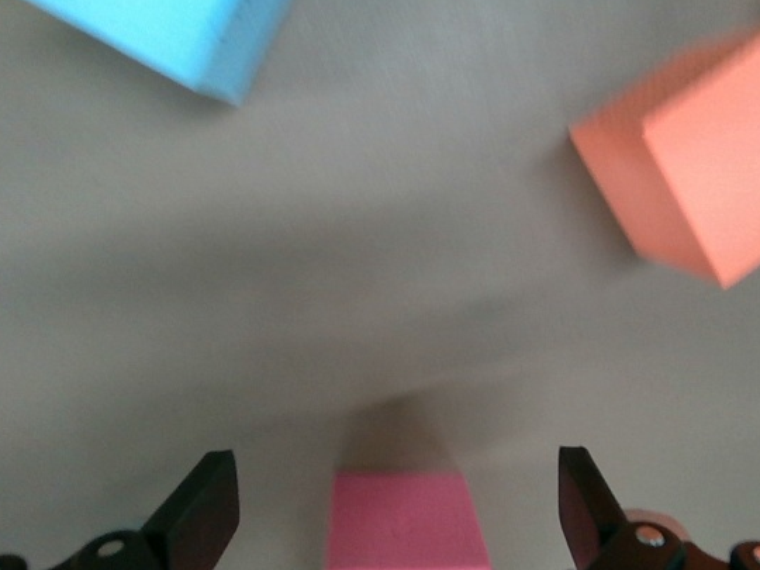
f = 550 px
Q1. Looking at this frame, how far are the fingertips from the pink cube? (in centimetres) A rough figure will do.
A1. 6 cm

